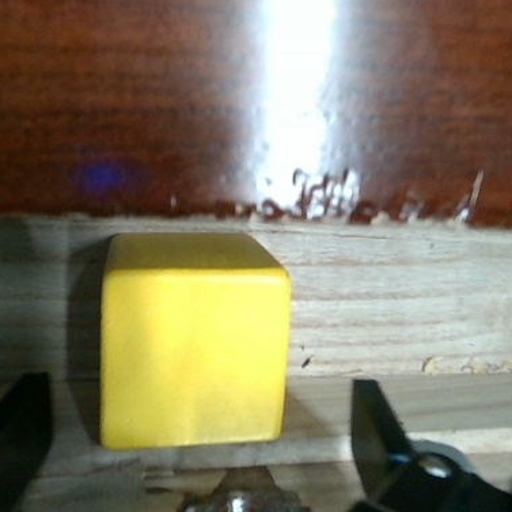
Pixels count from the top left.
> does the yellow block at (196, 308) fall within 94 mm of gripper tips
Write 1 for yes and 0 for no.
1
